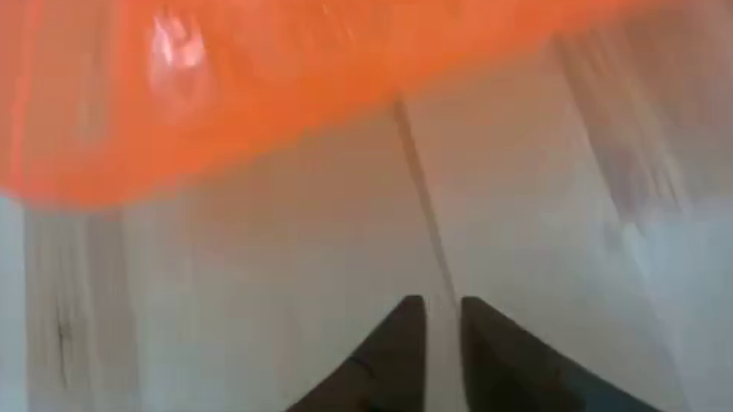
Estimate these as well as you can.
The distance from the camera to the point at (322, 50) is 15.5 cm.
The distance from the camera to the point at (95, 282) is 15.6 cm.
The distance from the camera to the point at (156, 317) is 14.7 cm.
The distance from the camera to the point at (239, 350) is 13.6 cm.
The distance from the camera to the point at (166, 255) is 15.1 cm.
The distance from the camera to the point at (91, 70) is 17.7 cm.
